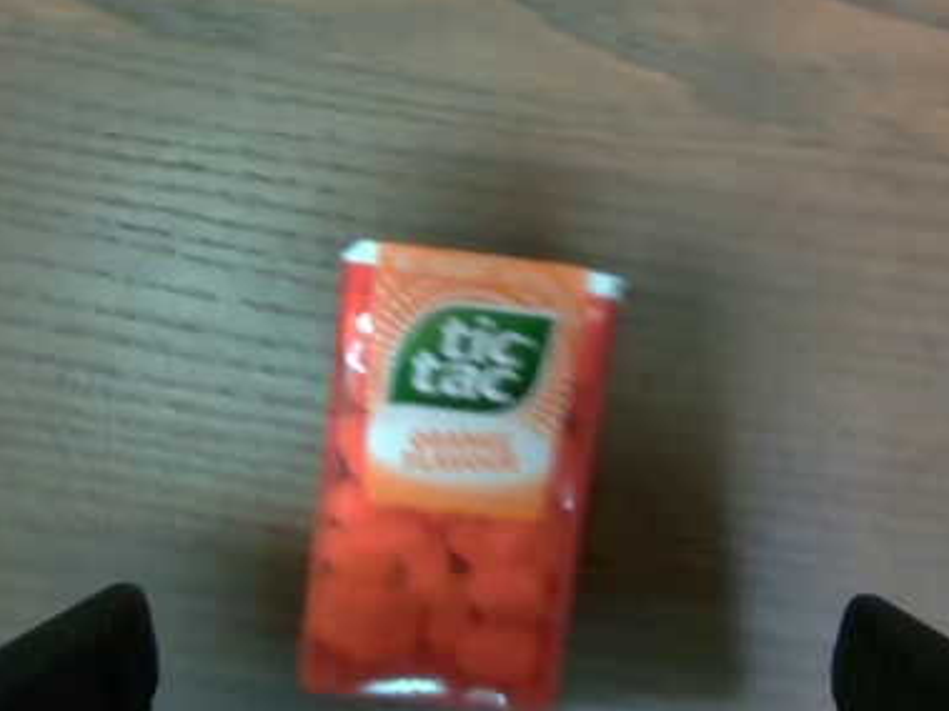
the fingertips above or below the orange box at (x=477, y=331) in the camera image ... Below
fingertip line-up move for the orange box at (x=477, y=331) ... Left 0.2cm, then up 2.8cm
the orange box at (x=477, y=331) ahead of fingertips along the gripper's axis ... 2.8cm
